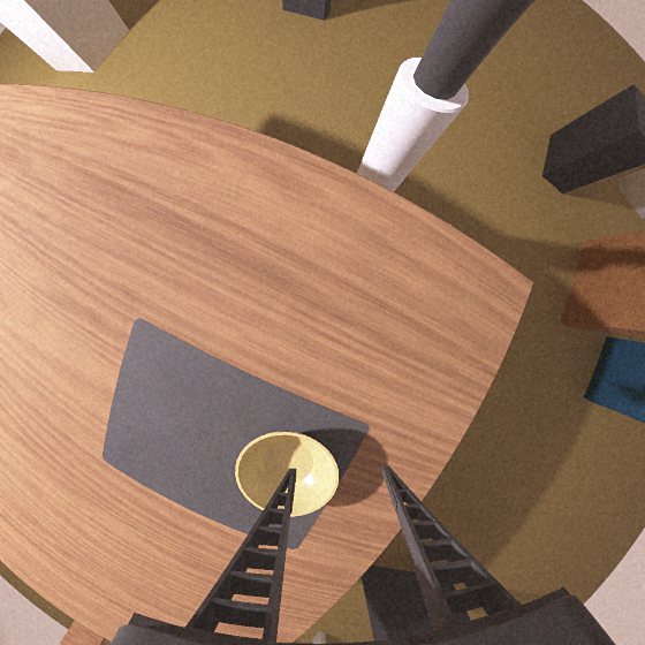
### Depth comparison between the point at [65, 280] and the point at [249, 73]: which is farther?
point at [249, 73]

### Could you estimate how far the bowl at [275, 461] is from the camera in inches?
12.3

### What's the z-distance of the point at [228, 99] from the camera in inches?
44.9

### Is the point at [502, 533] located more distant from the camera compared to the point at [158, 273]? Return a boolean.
true

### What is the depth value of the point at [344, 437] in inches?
12.5

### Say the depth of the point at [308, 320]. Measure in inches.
12.0

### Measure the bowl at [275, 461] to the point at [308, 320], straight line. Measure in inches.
6.2

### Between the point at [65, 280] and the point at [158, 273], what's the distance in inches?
5.7

